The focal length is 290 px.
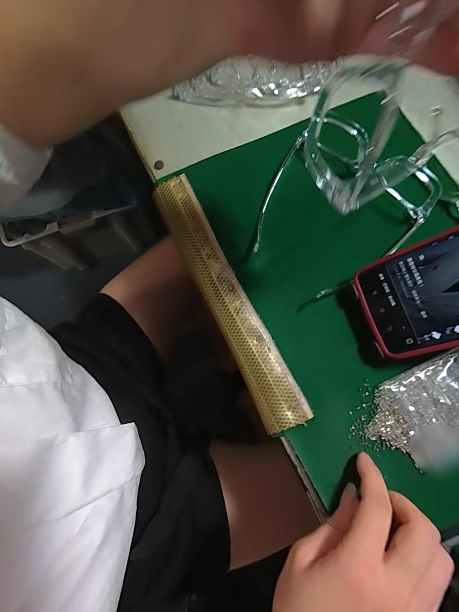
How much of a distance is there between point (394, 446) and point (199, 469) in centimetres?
26.7

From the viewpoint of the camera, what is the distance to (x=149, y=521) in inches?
12.76

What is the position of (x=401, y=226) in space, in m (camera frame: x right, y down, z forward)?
(0.171, -0.079, 0.284)

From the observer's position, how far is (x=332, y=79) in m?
0.313

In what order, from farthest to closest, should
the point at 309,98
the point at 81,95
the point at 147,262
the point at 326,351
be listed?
the point at 147,262 > the point at 309,98 > the point at 326,351 > the point at 81,95

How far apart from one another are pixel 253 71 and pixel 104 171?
1.627 ft

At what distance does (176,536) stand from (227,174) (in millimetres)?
424

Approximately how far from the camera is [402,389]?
244 millimetres

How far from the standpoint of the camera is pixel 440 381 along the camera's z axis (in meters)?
0.236

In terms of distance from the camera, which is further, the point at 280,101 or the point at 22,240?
the point at 22,240

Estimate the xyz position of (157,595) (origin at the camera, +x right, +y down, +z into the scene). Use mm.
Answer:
(-94, 375, 371)

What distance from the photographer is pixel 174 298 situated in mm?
528

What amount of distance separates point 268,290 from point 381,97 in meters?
0.273

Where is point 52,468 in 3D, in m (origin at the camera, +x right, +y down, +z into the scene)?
(-0.102, 0.094, 0.166)

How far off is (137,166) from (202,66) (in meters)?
0.590

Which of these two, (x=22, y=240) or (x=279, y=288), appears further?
(x=22, y=240)

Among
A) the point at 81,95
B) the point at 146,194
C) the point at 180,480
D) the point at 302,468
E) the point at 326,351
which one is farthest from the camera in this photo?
the point at 146,194

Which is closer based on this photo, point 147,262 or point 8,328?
point 8,328

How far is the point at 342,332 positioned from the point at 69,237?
0.933 m

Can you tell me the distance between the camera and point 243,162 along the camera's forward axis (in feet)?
1.002

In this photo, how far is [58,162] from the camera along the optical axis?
0.627 metres

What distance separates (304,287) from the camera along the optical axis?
272 millimetres

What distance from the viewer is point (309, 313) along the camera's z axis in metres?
0.267
